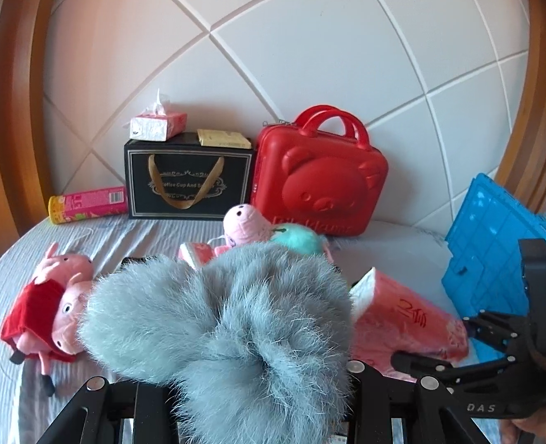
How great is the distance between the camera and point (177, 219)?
0.569 meters

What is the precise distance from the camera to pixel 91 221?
499 mm

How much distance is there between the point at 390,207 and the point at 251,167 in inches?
19.96

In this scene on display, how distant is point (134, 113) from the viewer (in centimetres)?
53.4

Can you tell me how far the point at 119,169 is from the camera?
1.987 feet

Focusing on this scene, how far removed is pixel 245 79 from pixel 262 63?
5.7 cm

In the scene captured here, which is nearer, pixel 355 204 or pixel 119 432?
pixel 119 432

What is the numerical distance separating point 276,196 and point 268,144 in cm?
11.3

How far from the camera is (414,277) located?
57.0cm

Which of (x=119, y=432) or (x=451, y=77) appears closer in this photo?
(x=119, y=432)

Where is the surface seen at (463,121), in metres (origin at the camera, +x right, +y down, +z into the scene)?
(0.640, -0.362, 0.635)

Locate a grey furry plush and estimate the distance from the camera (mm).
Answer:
(227,333), 67 mm

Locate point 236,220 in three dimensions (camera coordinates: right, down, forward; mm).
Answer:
(-56, -2, 385)

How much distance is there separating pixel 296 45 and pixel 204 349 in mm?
643

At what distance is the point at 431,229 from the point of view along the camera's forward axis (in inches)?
34.16

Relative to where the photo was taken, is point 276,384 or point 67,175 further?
point 67,175

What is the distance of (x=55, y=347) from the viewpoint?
0.662ft

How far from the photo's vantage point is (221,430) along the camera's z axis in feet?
0.151
